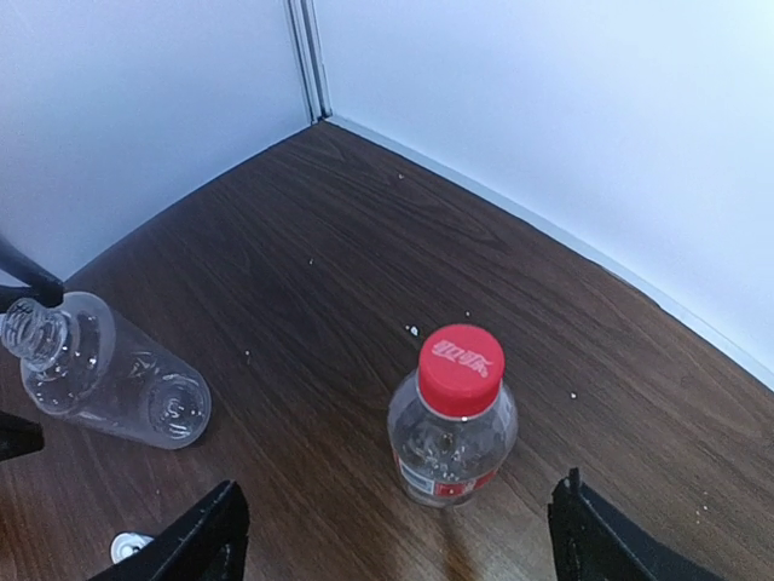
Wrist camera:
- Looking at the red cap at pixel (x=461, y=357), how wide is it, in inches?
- about 1.1 inches
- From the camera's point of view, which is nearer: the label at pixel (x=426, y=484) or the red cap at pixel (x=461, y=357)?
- the red cap
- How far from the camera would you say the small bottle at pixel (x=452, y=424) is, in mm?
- about 150 millimeters
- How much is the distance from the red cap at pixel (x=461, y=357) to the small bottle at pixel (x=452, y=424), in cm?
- about 3.2 centimeters
